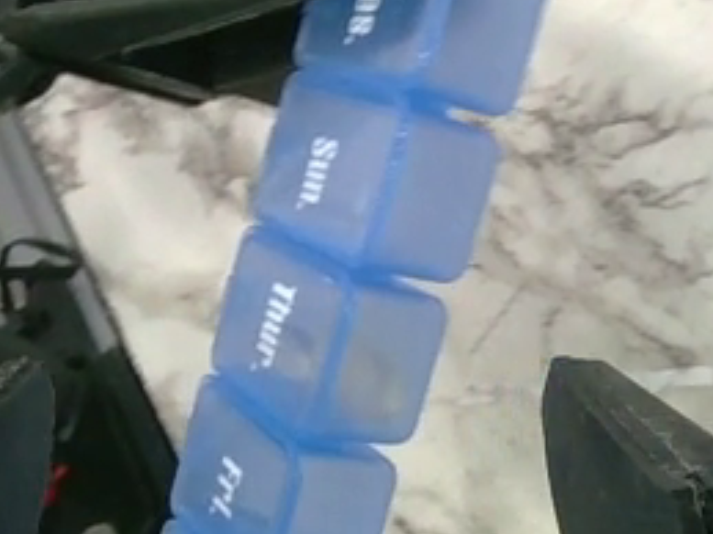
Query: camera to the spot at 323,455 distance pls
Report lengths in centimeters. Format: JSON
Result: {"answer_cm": 17.1}
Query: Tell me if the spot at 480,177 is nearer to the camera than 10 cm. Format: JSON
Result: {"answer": false}
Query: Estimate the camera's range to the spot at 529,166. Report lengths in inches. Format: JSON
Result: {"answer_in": 15.4}
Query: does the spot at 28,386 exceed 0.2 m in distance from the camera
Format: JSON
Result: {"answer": false}
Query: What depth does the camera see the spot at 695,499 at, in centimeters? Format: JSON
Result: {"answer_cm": 9.4}
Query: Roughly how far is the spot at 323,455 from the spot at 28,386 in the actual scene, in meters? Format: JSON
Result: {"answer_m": 0.051}
